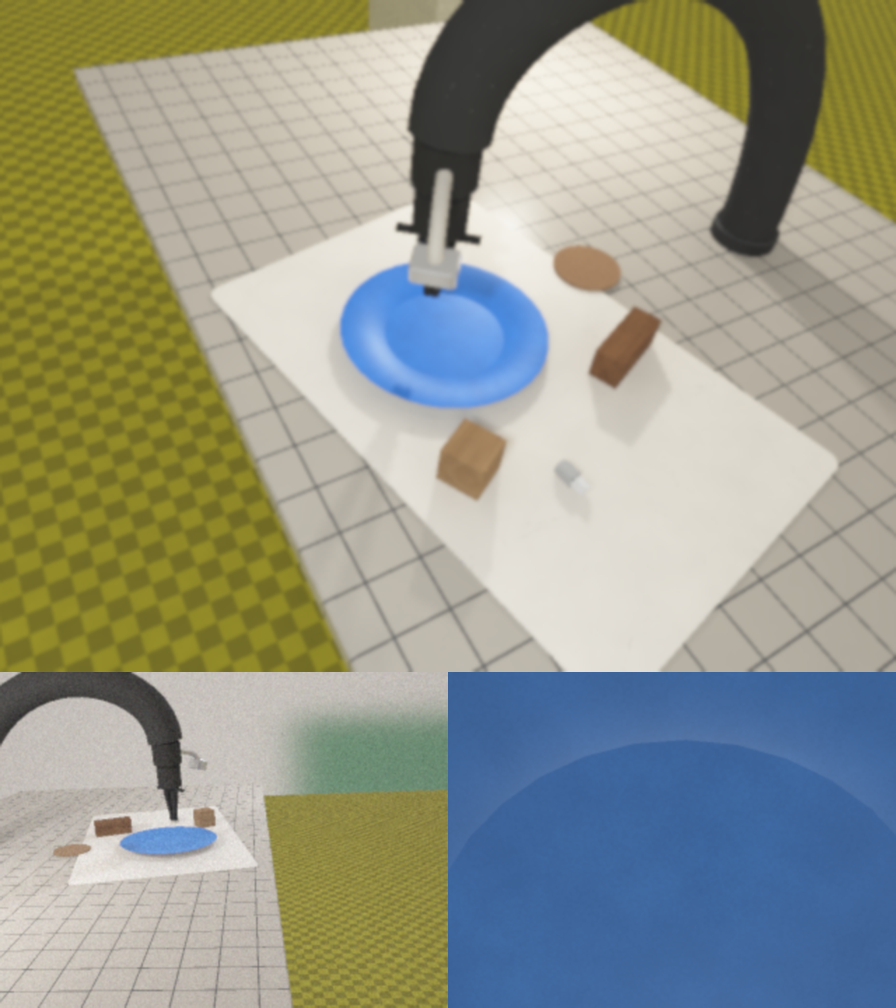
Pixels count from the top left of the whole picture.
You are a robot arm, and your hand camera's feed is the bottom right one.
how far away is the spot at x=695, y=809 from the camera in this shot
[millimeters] 169 mm
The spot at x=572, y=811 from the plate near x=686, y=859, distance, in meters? 0.029 m
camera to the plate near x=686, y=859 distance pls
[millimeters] 173 mm
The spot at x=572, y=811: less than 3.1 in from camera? No
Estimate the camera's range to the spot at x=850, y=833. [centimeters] 16.9 cm
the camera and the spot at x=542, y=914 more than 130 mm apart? Yes
